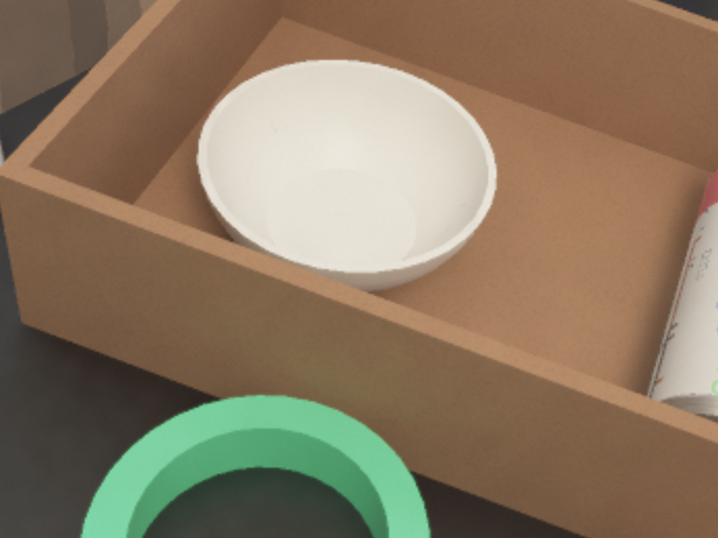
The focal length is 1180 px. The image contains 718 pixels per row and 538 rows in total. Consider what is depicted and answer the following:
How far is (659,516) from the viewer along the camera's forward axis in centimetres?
37.1

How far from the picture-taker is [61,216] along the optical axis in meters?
0.378

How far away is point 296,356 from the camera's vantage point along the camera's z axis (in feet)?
1.260

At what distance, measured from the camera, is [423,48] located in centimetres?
52.7

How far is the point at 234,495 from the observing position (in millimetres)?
397

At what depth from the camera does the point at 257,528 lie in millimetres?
390
